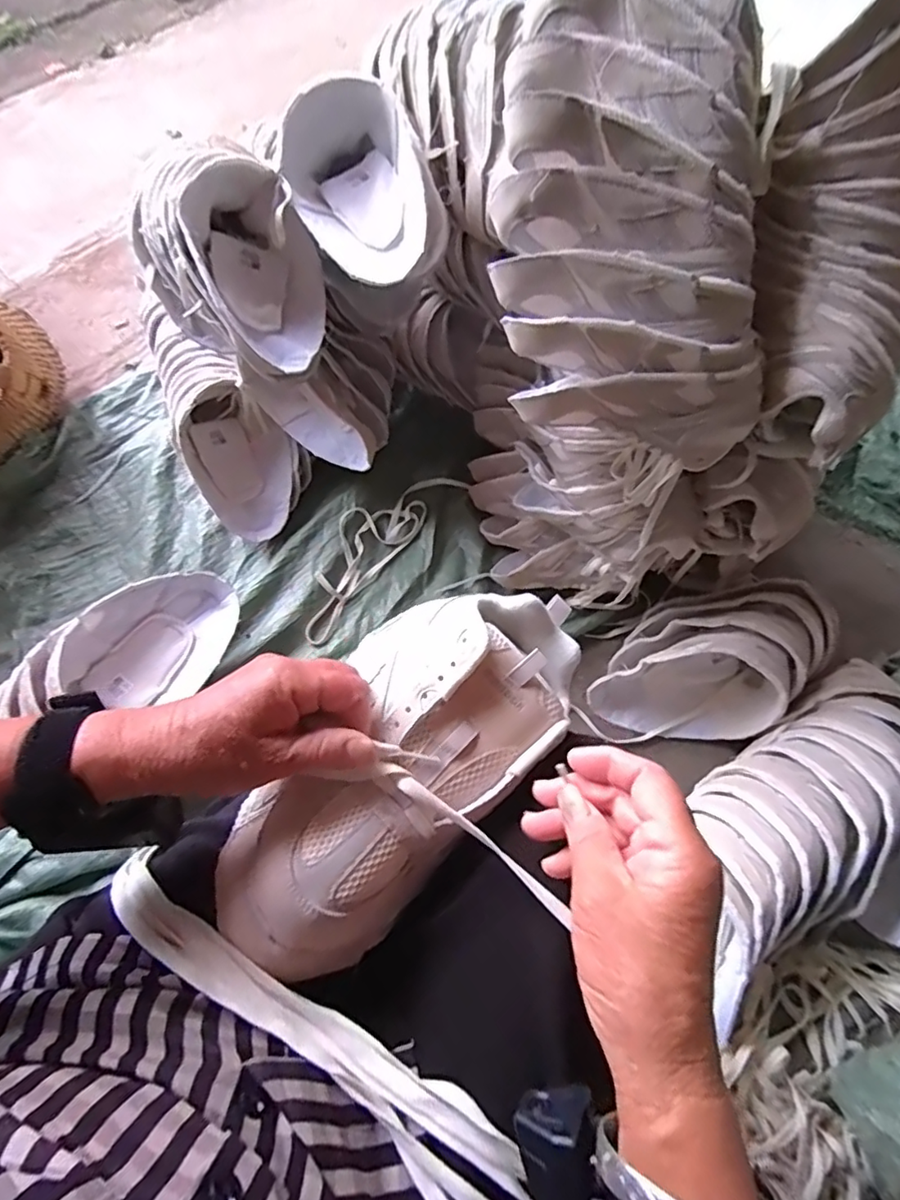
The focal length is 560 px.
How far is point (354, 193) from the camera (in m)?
0.54
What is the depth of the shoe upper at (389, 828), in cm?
33.4
